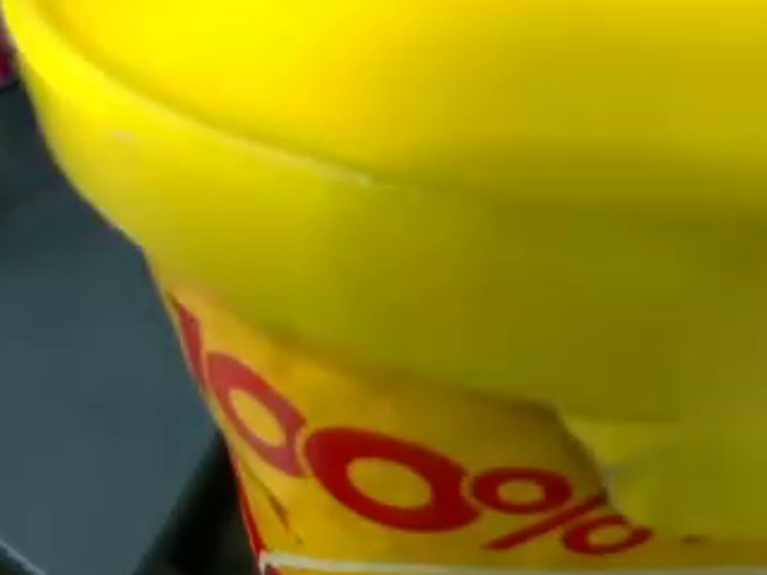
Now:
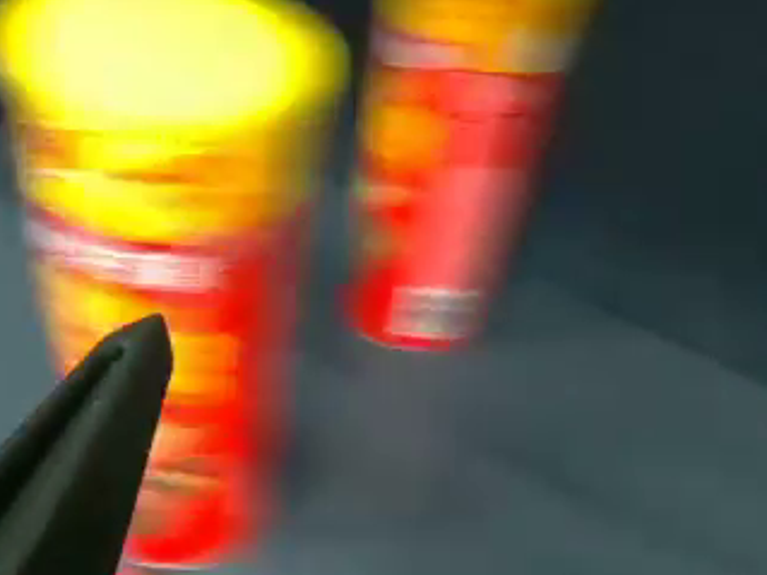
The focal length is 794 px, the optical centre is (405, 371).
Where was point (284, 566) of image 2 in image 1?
out of view
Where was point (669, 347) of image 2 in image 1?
out of view
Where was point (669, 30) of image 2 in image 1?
out of view
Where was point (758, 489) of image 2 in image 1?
out of view
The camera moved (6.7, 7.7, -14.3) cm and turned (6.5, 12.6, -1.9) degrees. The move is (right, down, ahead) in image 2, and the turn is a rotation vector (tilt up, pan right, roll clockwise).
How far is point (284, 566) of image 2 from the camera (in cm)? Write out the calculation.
Same point in image 1: out of view, so can't triangulate
Estimated depth ≈ 33.8 cm
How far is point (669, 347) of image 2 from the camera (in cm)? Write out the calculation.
Same point in image 1: out of view, so can't triangulate
Estimated depth ≈ 49.6 cm
